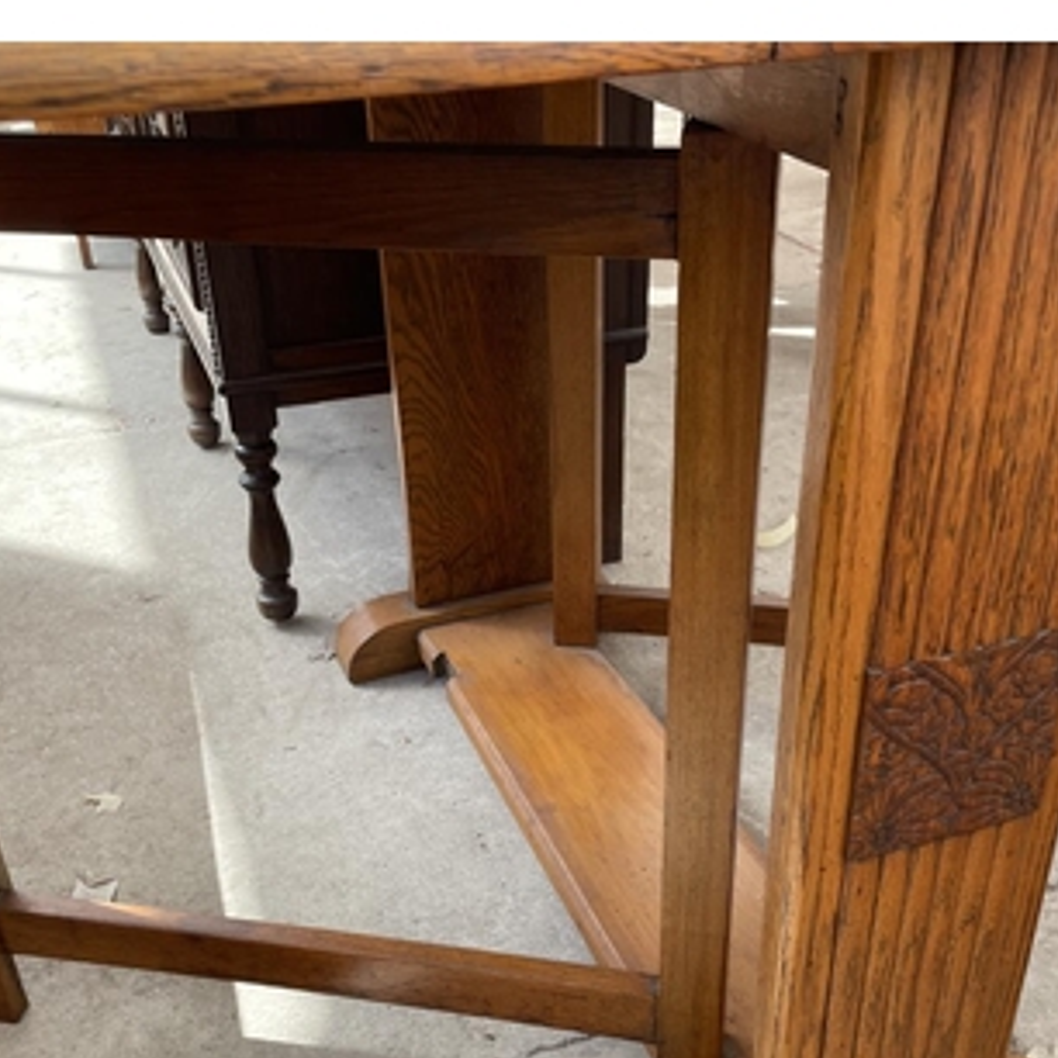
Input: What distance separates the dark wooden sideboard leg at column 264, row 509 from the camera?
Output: 7.2 ft
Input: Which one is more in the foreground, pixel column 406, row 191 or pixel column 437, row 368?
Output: pixel column 406, row 191
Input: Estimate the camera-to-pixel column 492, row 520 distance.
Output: 6.9 ft
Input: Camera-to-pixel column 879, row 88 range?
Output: 3.2 ft
